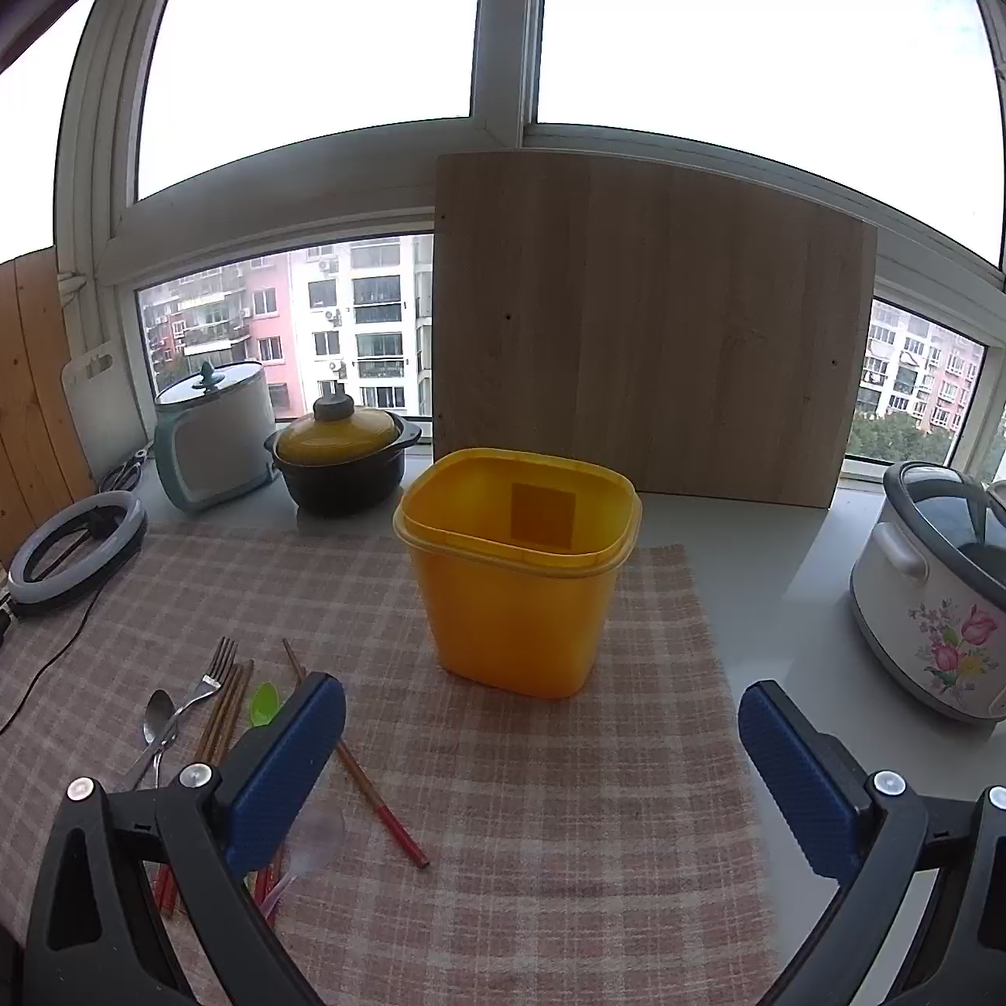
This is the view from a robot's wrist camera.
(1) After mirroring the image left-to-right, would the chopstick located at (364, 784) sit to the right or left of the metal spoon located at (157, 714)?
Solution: left
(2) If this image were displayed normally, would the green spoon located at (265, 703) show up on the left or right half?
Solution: left
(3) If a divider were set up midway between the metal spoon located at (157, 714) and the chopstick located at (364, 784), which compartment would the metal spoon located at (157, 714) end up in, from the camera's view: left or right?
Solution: left
